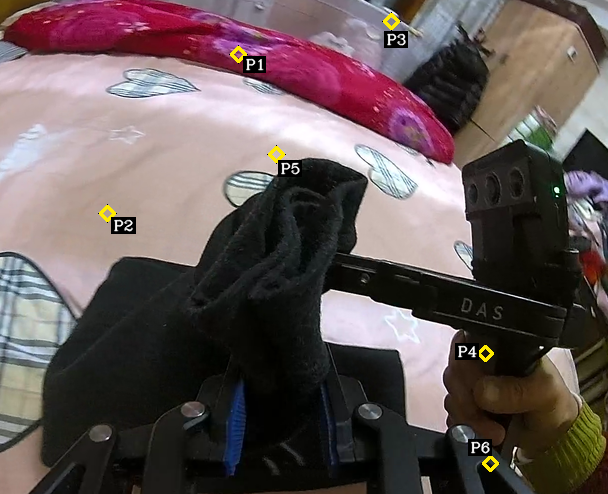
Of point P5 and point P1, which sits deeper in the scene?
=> point P1
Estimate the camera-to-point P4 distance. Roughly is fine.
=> 16 cm
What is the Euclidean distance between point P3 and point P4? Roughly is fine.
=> 190 cm
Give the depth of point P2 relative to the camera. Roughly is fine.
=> 31 cm
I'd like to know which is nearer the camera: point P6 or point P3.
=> point P6
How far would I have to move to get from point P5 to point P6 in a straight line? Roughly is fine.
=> 57 cm
